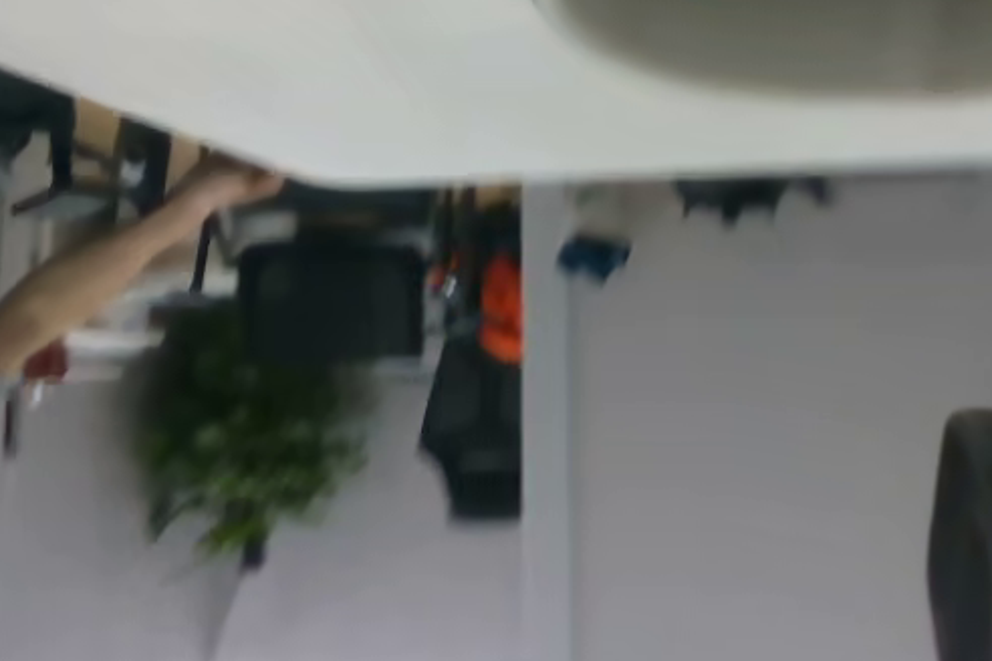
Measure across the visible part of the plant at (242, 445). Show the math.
True span ≈ 68.4 cm
Edges: (135, 386), (333, 495)
Apparent span = √((333 − 135)² + (495 − 386)²) = 226 px
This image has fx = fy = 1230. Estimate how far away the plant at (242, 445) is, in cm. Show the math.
Depth = focal length × true span / apparent span = 1230 × 68.4 / 226 = 372.3 cm
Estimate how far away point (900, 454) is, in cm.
138.7
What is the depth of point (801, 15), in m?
0.137
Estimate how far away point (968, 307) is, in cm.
138.5
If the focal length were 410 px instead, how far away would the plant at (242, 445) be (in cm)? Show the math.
Depth = focal length × true span / apparent span = 410 × 68.4 / 226 = 124.1 cm
